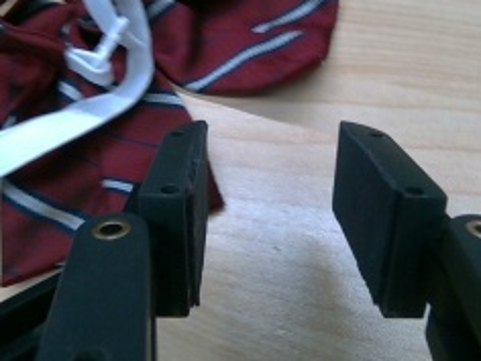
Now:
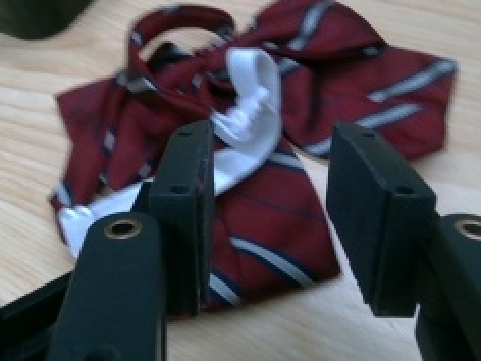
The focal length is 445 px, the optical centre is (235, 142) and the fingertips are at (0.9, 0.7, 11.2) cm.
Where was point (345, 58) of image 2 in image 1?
out of view
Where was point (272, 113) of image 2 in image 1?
[142, 48]
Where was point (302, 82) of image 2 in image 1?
[180, 20]
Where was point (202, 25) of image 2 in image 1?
out of view
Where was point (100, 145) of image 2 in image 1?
out of view
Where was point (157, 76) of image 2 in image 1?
[21, 26]
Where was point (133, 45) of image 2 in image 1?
out of view
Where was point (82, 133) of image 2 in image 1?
out of view
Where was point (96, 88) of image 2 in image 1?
out of view
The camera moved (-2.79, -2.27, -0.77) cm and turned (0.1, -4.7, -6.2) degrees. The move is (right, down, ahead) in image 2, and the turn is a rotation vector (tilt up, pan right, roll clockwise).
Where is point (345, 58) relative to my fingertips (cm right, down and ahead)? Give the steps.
Same point in image 1: out of view, so can't triangulate
Depth by eye ~ 18.2 cm
Right of the camera = (x - centre x) * depth / focal length = (345 - 235) * 18.2 / 445 = 4.5 cm
Down from the camera = (y - centre y) * depth / focal length = (58 - 142) * 18.2 / 445 = -3.4 cm
Offset = (right, down, depth) - fingertips = (4.5, -3.4, 18.2) - (0.9, 0.7, 11.2) = (3.6, -4.1, 7.0) cm
Would the fingertips close on that exact spot? no
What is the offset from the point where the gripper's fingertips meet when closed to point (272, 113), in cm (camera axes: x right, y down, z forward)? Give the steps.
Same point in image 1: (142, 48)
Lens distortion: small
Without the rotation = (142, 48) rotated by (-0.1, 4.7, 6.2) degrees = (190, 43)
Disparity in x = 190 - 272 = -82 px
Pixels from centre = 190 - 235 = -45 px
Depth = (focal length * move right - pixels from centre * move ahead) / disparity = (445 * (-2.79) - (-45) * (-0.77)) / (-82) = (-1241.55 - 34.65) / (-82) = -1276.2 / (-82) = 15.6 cm
Right of the camera = (x - centre x) * depth / focal length = (272 - 235) * 15.6 / 445 = 1.3 cm
Down from the camera = (y - centre y) * depth / focal length = (113 - 142) * 15.6 / 445 = -1.0 cm
Offset = (right, down, depth) - fingertips = (1.3, -1.0, 15.6) - (0.9, 0.7, 11.2) = (0.4, -1.7, 4.4) cm
Would the fingertips close on that exact spot? no
